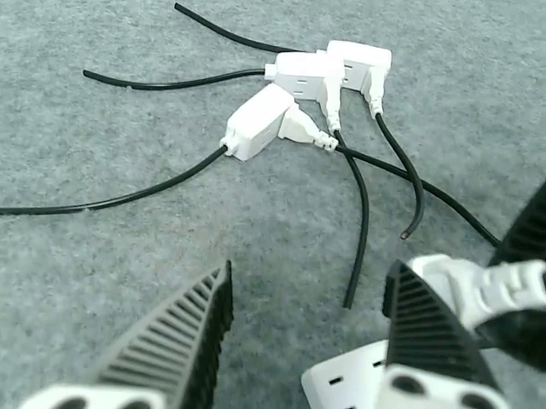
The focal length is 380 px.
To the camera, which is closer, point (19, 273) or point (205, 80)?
point (19, 273)

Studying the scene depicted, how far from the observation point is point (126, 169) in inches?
9.10

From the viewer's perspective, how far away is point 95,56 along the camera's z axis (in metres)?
0.28

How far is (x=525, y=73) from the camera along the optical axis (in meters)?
0.37

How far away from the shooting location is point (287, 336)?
0.19 meters

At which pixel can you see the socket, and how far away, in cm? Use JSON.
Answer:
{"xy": [340, 383], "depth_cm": 16.2}

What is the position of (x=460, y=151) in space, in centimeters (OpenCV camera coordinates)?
(14.0, -4.0, 28.7)

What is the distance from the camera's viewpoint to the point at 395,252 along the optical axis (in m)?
0.23

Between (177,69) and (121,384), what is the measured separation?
0.26 meters

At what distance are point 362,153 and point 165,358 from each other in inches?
7.84

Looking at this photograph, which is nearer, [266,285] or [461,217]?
[266,285]

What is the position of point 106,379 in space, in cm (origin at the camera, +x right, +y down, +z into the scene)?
(-3.5, 3.7, 8.2)

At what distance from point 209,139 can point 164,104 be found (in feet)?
0.15

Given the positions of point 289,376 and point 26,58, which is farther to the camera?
point 26,58

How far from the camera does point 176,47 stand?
1.007 feet

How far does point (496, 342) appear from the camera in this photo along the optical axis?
97mm

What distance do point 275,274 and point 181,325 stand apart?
4.40 inches

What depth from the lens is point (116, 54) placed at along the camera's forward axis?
0.29 m
